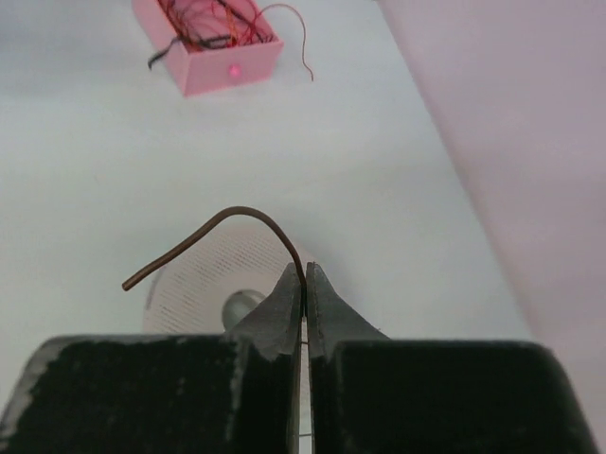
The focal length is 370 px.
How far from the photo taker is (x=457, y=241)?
62.5 centimetres

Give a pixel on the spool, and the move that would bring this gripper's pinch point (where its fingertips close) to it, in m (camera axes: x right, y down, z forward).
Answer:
(194, 279), offset (-0.109, 0.039, 0.213)

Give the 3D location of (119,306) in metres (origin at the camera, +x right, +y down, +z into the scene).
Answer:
(-0.196, 0.089, 0.385)

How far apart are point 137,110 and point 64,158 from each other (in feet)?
0.368

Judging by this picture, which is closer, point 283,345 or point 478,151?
point 283,345

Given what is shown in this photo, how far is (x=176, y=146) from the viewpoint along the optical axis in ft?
1.600

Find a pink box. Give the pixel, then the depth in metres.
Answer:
[228,58], 0.502 metres

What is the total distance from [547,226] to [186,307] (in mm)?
556

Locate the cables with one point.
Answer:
(237,210)

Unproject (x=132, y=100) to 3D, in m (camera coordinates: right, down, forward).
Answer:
(-0.231, -0.161, 0.489)

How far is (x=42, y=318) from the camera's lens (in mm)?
356

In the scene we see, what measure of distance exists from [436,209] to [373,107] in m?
0.218

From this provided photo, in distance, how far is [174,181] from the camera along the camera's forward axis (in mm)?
467

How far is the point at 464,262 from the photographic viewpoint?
2.009ft

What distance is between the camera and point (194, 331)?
344 mm

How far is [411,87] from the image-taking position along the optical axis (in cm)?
75.3

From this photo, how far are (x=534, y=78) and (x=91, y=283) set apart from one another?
67.5cm

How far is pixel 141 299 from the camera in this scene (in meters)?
0.397

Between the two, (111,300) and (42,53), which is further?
(42,53)

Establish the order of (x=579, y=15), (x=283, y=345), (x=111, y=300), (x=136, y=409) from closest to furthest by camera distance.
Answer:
(x=136, y=409)
(x=283, y=345)
(x=111, y=300)
(x=579, y=15)
